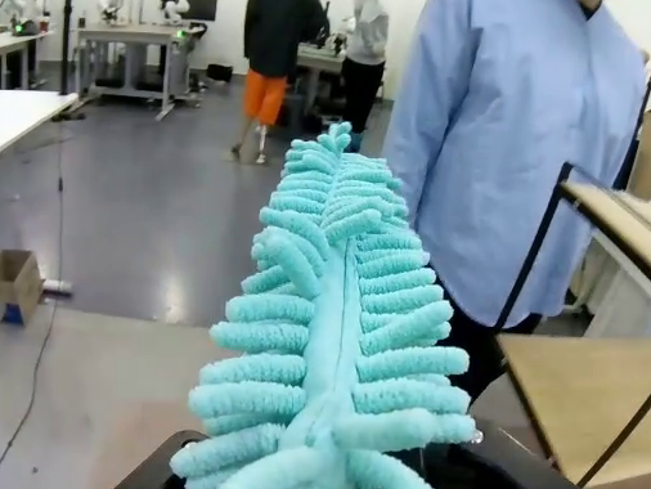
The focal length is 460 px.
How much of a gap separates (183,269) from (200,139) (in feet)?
6.514

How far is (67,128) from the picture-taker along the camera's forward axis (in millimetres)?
3648

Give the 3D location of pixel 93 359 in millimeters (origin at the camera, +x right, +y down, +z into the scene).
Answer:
(-870, 429, 1556)

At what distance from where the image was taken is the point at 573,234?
0.736m

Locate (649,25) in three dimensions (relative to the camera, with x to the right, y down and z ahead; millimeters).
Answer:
(2411, -1642, 2581)

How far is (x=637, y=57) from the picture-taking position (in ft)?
2.145

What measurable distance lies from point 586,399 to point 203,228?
2.388m

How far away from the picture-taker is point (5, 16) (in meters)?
2.808

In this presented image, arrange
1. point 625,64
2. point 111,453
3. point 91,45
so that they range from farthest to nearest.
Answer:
point 91,45 → point 625,64 → point 111,453

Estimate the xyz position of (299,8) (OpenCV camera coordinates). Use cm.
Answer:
(-18.6, -176.6, 316.8)

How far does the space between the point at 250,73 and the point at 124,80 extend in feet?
5.895

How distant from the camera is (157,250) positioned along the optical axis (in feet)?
7.540

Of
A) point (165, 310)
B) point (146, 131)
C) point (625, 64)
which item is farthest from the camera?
point (146, 131)

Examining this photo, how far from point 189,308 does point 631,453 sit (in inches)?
72.50

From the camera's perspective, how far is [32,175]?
2.764 meters

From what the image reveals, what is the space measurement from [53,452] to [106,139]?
296.2cm

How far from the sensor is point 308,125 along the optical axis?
4.464 meters

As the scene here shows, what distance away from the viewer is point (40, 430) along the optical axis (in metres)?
1.230

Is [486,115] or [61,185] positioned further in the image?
[61,185]

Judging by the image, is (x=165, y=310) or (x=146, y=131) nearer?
(x=165, y=310)

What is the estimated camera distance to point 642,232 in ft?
1.003

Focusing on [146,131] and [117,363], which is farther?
[146,131]

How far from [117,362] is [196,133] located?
2.847 metres
